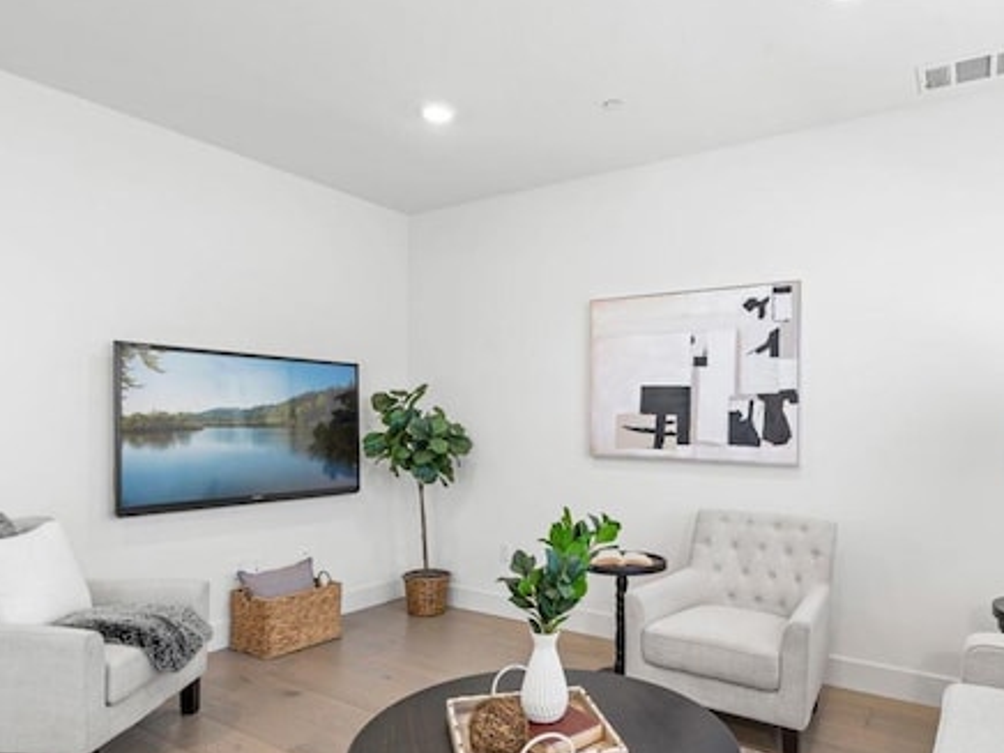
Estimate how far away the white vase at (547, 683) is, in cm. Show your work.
Edge pixels: (541, 633), (545, 724)
Actual size ≈ 23.5 cm
Apparent size = sqrt((545 - 541)^2 + (724 - 633)^2) = 91 px
Focal length ≈ 690 px
Depth = focal length * actual size / apparent size = 690 * 23.5 / 91 = 178.2 cm
